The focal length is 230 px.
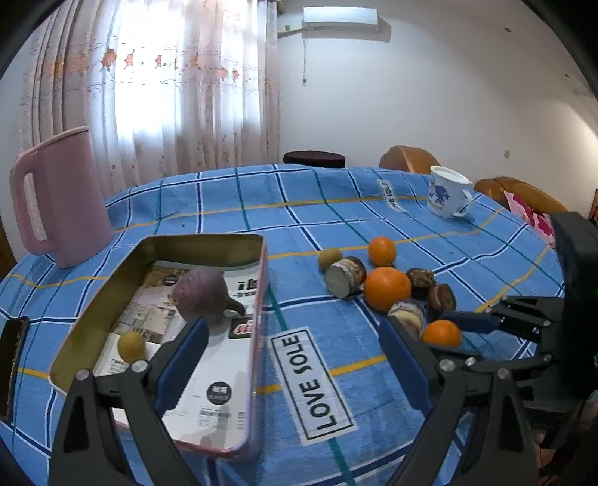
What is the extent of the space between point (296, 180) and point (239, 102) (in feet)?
5.53

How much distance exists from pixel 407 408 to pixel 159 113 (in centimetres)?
142.0

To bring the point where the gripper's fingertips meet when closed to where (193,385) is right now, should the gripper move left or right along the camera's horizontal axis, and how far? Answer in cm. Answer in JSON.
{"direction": "left", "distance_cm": 7.1}

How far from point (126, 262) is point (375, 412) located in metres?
0.26

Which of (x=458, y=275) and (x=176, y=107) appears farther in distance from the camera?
(x=176, y=107)

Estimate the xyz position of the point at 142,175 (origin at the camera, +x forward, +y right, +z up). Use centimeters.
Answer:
(97.4, -80.0, 43.1)

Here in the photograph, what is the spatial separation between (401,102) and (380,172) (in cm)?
221.3

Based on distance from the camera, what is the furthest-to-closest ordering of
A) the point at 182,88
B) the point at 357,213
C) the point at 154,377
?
the point at 182,88 → the point at 357,213 → the point at 154,377

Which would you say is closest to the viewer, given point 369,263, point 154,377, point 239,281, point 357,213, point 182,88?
point 154,377

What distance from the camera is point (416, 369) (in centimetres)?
6.7

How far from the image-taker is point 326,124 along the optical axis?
7.253 feet

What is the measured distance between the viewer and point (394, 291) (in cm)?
18.6

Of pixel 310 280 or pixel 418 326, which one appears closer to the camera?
pixel 418 326

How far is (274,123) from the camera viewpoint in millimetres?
2134

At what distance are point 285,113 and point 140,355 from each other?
8.805 ft

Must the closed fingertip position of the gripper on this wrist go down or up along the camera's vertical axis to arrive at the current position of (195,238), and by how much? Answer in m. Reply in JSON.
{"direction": "up", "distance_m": 0.053}

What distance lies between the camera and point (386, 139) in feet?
6.94

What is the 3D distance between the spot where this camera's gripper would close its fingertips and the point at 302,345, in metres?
0.06

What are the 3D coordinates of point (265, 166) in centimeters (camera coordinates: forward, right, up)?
(43.7, -5.5, 18.0)

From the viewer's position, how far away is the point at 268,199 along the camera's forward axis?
1.340ft

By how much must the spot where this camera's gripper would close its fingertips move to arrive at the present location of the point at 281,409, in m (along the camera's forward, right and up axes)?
(-0.005, -0.007, -0.067)

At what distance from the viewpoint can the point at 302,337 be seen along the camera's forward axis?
0.587 ft

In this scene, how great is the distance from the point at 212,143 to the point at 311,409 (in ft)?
5.26

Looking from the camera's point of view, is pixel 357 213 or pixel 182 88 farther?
pixel 182 88

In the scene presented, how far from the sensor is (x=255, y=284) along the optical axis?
22.6cm

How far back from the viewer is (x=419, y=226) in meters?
0.37

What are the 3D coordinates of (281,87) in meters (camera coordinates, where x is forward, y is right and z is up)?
(2.060, -0.118, 1.888)
